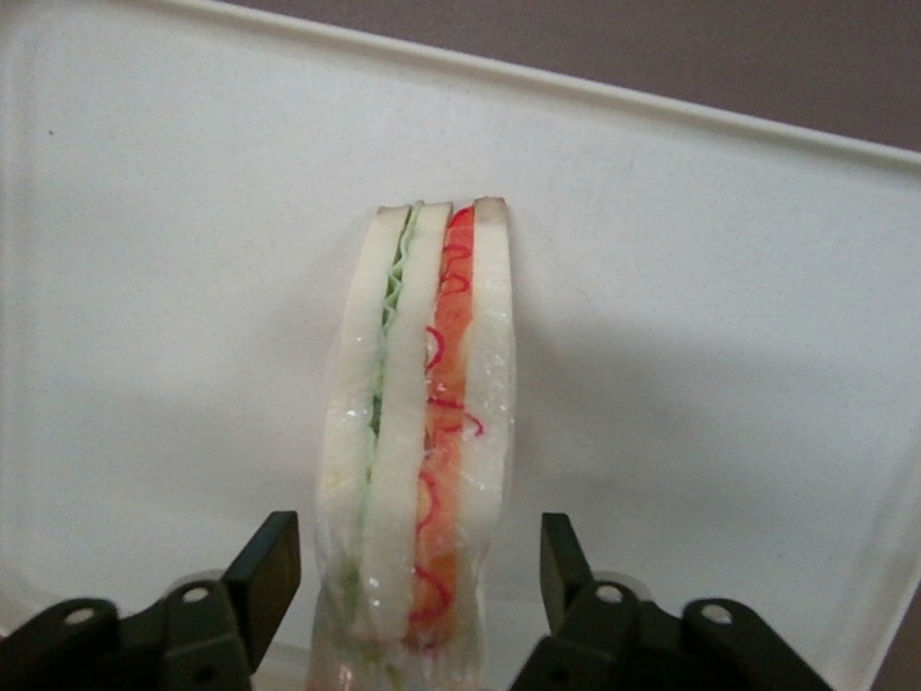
How far ahead along the tool axis is the tray at (691,288) from the TCP in m? Answer in a sentence.
Projected onto the approach axis, the distance from the fingertips to the tray at (691,288) comes to 0.051 metres.
Should the hand be moved left or right to match up with the tray at (691,288)? Answer in a sentence.
Relative to the gripper, the tray at (691,288) is on the right.
Would you say the end effector should go up or down, in its camera view, to point directly at the tray at (691,288)? Answer in a sentence.
Aiming the end effector at the tray at (691,288) requires, in the camera image, a move up.
